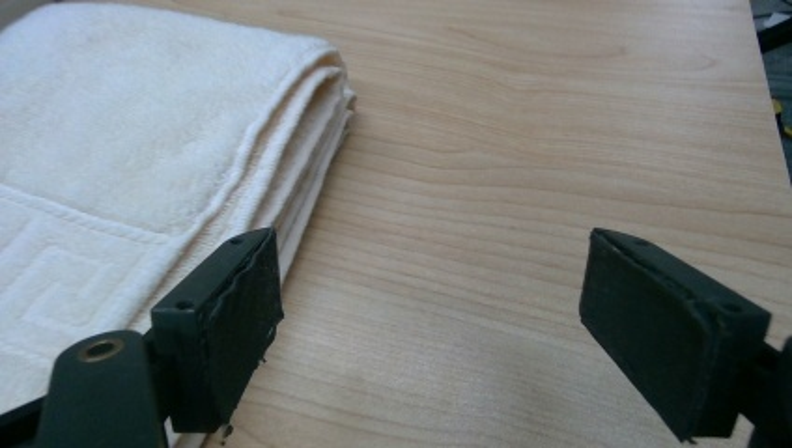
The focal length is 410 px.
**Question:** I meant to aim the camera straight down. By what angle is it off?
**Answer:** 34°

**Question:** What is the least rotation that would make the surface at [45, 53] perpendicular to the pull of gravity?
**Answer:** 8°

